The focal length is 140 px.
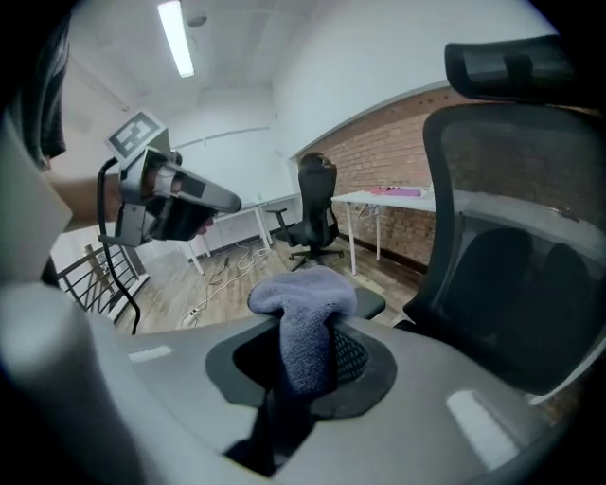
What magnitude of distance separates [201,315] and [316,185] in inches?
62.25

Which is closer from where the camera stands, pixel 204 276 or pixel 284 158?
pixel 204 276

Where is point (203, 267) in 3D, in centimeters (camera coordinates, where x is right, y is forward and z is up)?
(-172.1, 207.7, -43.9)

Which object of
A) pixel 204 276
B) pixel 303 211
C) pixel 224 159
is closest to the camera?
pixel 303 211

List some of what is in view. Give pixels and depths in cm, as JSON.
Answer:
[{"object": "blue-grey cloth", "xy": [301, 317], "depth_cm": 8.1}]

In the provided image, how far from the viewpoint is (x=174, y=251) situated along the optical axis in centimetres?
259.3

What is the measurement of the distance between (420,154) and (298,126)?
172.1 cm

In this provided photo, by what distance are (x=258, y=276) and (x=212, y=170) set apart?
2022 millimetres

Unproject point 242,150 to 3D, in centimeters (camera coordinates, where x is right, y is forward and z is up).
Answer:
(-112.3, 218.1, 163.4)

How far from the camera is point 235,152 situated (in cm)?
214.8

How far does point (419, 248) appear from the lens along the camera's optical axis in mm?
1023

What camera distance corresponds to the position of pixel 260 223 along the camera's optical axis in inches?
80.74

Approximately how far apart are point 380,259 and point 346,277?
1.471 feet

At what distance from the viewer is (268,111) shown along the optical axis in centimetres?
210.7

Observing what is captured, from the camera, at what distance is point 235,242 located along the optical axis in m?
2.653

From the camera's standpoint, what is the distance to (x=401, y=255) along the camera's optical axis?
1.220m

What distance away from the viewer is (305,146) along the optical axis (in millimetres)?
1822
